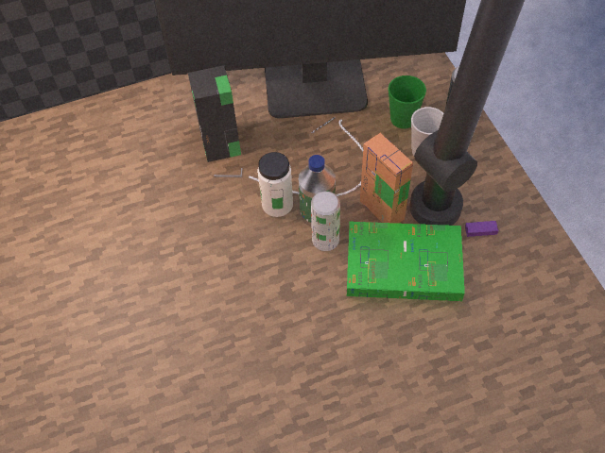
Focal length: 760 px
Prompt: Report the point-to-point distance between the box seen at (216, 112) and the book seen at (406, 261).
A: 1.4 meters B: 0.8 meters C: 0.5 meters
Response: C

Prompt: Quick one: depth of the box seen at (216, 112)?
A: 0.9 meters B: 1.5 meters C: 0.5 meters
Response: B

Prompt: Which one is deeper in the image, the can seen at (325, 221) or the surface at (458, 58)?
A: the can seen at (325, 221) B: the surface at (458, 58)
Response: B

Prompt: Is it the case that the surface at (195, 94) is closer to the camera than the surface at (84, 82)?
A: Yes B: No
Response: A

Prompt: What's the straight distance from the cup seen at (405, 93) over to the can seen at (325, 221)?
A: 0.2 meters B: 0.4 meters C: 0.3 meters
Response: B

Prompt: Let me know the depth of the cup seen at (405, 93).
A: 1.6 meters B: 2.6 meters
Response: A

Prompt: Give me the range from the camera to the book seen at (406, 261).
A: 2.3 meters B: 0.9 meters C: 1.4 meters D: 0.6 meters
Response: C

